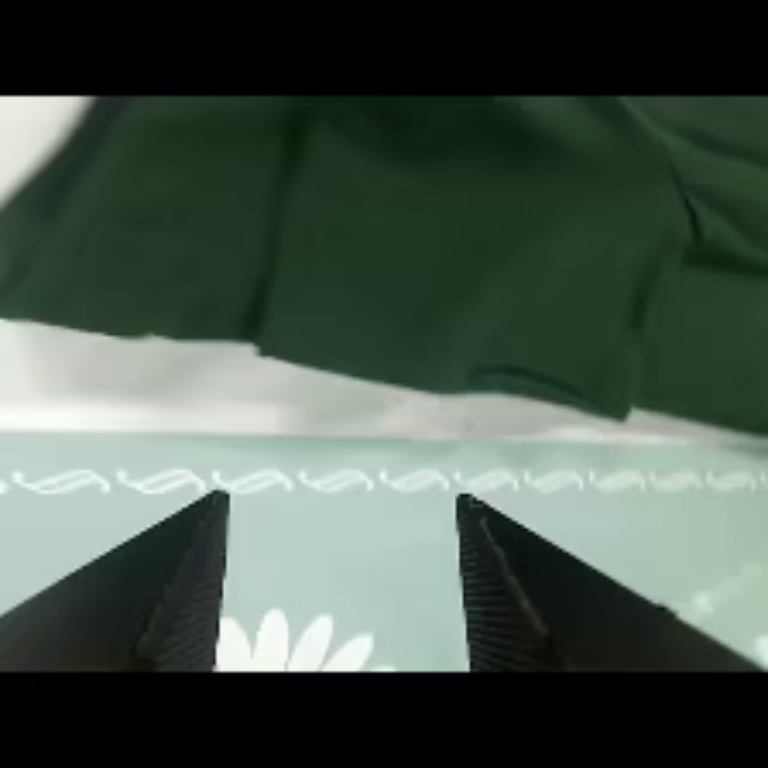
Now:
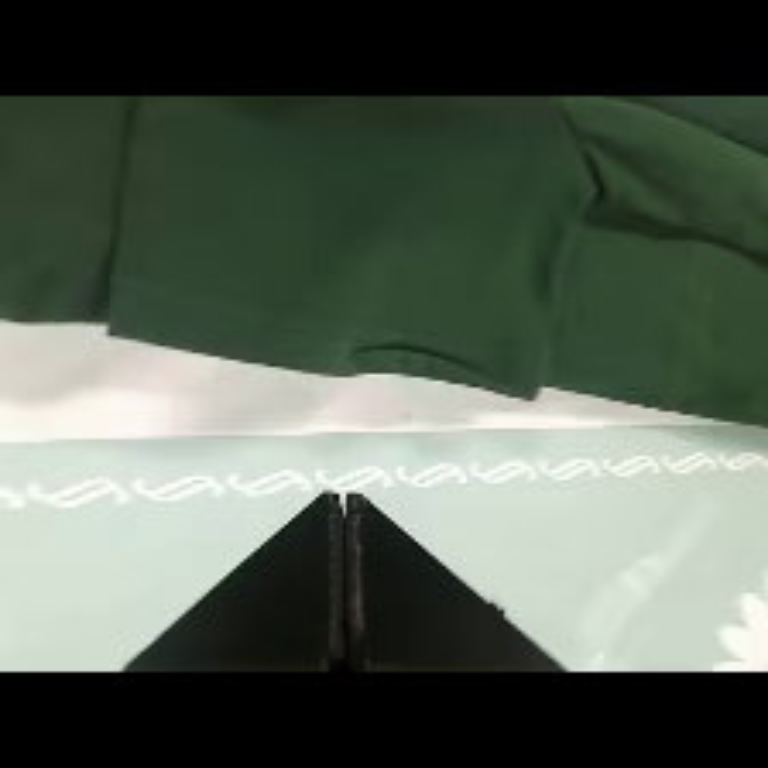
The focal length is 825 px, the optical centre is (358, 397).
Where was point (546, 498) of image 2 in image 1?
[595, 508]
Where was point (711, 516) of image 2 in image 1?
[751, 533]
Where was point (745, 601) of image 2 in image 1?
out of view
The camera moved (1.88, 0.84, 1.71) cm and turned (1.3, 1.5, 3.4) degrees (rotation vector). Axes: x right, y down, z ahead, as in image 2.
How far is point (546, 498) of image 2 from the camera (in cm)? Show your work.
Same point in image 1: (595, 508)
Lens distortion: small
Corrected for the turn = (595, 508) rotated by (-1.3, -1.5, -3.4) degrees = (579, 513)
Parallax in x = 579 − 546 = 33 px
Pixels from centre = 579 − 358 = 221 px
Depth = (focal length × move right − pixels from centre × move ahead) ÷ parallax = (825 × 1.88 − 221 × 1.71) ÷ 33 = (1551 − 377.91) ÷ 33 = 1173.09 ÷ 33 = 35.5 cm
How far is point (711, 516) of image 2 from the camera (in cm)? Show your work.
Same point in image 1: (751, 533)
Lens distortion: small
Corrected for the turn = (751, 533) rotated by (-1.3, -1.5, -3.4) degrees = (734, 528)
Parallax in x = 734 − 711 = 23 px
Pixels from centre = 734 − 358 = 376 px
Depth = (focal length × move right − pixels from centre × move ahead) ÷ parallax = (825 × 1.88 − 376 × 1.71) ÷ 23 = (1551 − 642.96) ÷ 23 = 908.04 ÷ 23 = 39.5 cm
